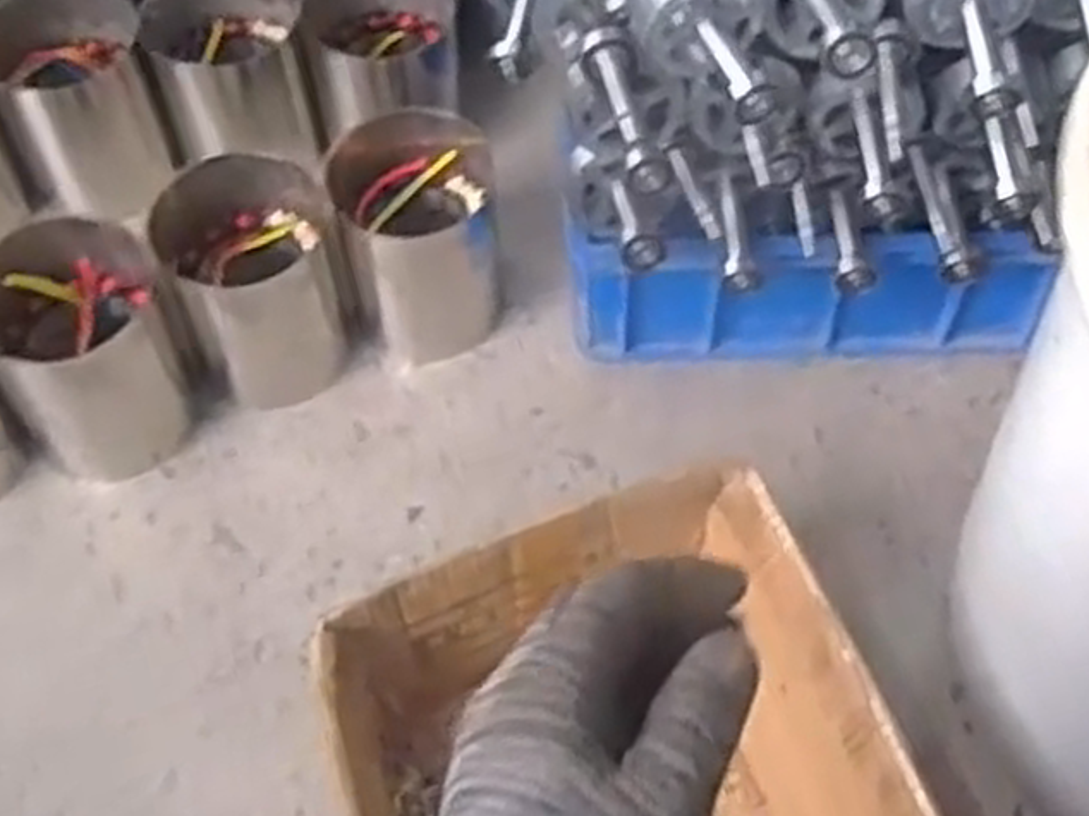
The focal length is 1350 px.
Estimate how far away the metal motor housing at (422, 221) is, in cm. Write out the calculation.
Edges: (391, 112), (462, 353)
Actual size ≈ 19.0 cm
Size in the image = √((462 − 391)² + (353 − 112)²) = 251 px
Depth = focal length × actual size ÷ size in the image = 1350 × 19.0 ÷ 251 = 102.2 cm
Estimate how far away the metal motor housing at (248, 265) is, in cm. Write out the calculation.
Edges: (249, 154), (249, 408)
Actual size ≈ 18.8 cm
Size in the image = 408 − 154 = 254 px
Depth = focal length × actual size ÷ size in the image = 1350 × 18.8 ÷ 254 = 99.9 cm
